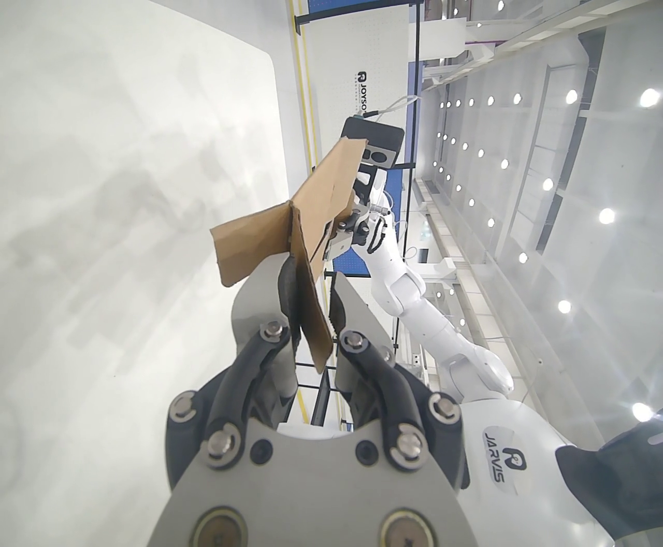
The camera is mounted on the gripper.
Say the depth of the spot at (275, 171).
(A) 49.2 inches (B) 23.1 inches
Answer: (B) 23.1 inches
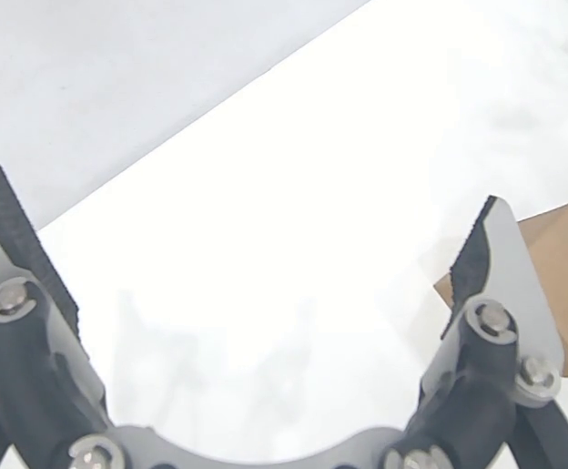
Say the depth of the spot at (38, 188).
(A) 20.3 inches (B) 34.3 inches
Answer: (B) 34.3 inches
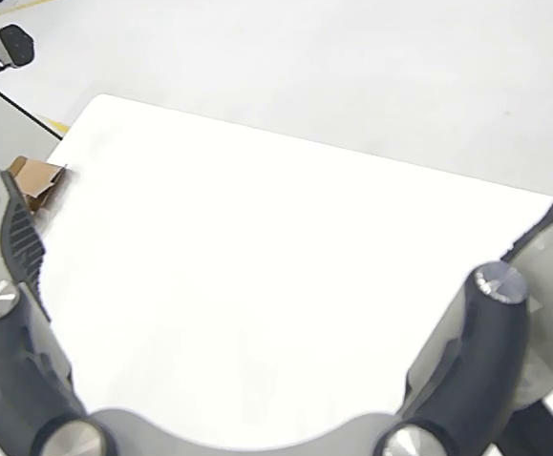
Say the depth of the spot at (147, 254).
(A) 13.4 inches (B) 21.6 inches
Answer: (B) 21.6 inches
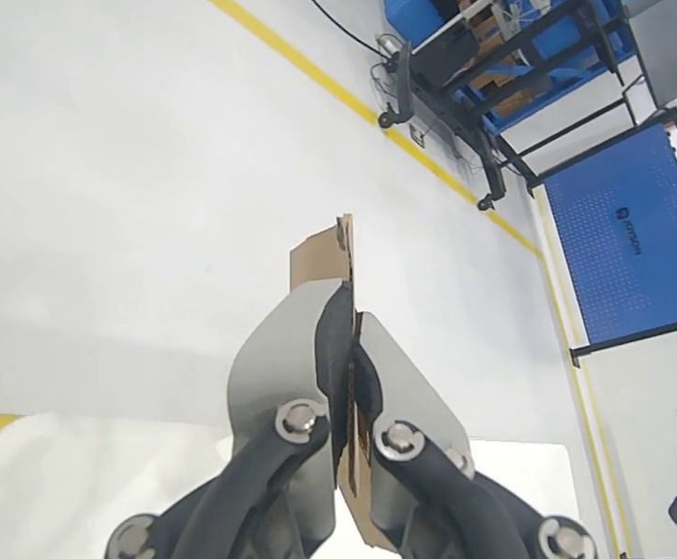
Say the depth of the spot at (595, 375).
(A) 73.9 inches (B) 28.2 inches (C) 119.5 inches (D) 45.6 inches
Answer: (C) 119.5 inches
